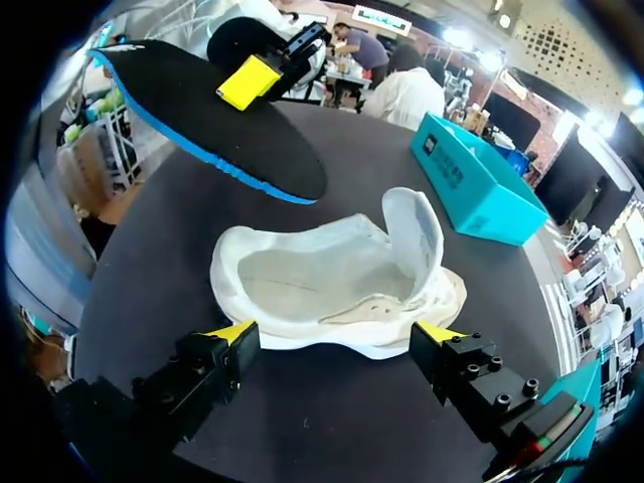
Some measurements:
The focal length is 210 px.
<question>Point (471, 115) to point (220, 331), how far? Report lengths in centimeters.</question>
<answer>Best guess: 586.9 centimetres.</answer>
<question>How much deeper does point (471, 115) sit in the image than point (375, 172)? Report lengths in centimeters.</question>
<answer>318.6 centimetres farther.</answer>
<question>Camera-to-point (513, 286) range? Report lengths in centimeters.</question>
<answer>Looks like 34.5 centimetres.</answer>
<question>In terms of distance from the camera, does point (220, 331) exceed point (404, 170)?</question>
<answer>No.</answer>
